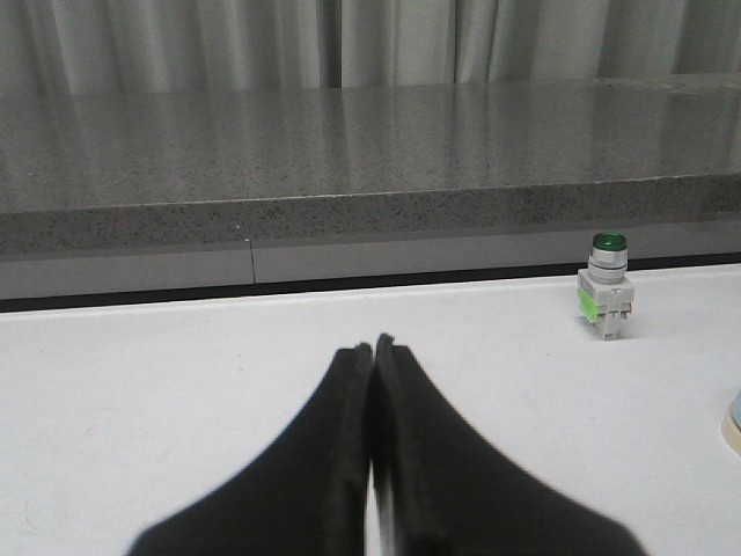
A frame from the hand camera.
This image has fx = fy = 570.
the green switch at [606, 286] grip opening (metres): 0.040
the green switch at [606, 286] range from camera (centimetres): 43.4
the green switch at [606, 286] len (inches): 3.3
